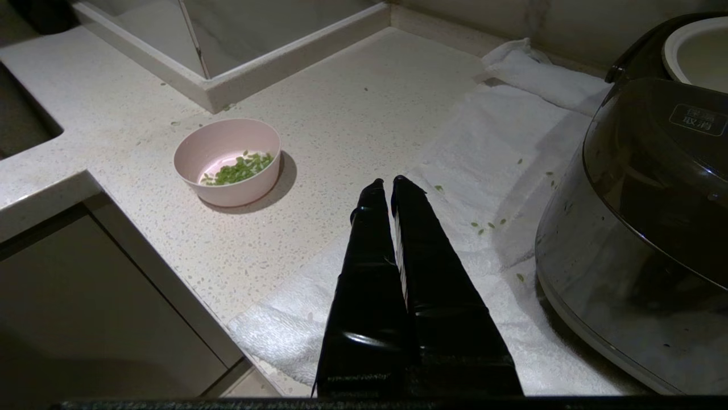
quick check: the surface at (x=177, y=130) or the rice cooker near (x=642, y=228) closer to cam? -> rice cooker near (x=642, y=228)
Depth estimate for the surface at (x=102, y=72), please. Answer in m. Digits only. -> 0.625
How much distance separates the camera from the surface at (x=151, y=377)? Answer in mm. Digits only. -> 791
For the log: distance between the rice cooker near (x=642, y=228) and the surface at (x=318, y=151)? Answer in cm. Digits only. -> 36.7
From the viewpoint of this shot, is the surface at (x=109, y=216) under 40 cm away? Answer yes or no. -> no
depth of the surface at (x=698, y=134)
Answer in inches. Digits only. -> 6.7
